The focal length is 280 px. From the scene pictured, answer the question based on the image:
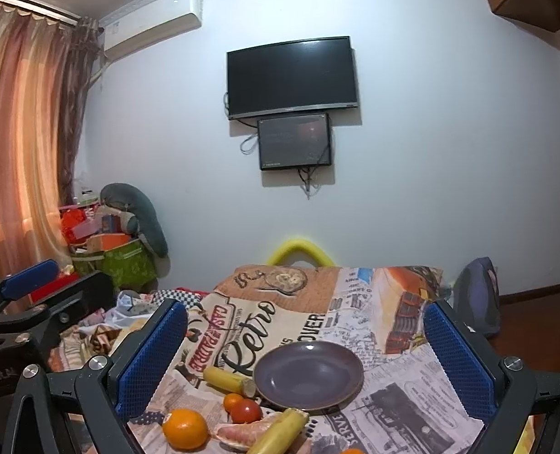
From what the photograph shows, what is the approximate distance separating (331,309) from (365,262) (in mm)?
949

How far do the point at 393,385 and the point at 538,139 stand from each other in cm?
186.1

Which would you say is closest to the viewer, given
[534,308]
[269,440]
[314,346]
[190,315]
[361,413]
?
[269,440]

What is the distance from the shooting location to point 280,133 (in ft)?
4.778

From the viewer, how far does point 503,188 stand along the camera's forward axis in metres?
1.307

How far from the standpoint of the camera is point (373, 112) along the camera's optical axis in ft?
4.612

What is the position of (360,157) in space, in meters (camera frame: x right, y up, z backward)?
(0.435, 0.385, -1.470)

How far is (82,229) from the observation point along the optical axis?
144.4 cm

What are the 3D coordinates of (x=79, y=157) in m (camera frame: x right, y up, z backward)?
(-1.638, 0.552, -1.804)

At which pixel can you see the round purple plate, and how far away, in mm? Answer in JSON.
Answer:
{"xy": [308, 374], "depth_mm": 461}

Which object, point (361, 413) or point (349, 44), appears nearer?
point (361, 413)

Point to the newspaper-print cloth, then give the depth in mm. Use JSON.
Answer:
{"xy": [404, 406], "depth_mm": 348}

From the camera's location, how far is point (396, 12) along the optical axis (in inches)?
48.70

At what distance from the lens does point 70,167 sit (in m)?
1.699

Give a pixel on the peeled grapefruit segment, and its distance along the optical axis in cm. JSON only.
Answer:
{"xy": [238, 431], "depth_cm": 30.3}

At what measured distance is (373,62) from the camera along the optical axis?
1344 millimetres

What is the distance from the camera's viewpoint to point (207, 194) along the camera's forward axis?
1.692 metres

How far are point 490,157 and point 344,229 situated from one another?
1.011 m

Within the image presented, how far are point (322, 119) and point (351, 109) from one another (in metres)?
0.191

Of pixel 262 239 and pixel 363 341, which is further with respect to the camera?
pixel 262 239
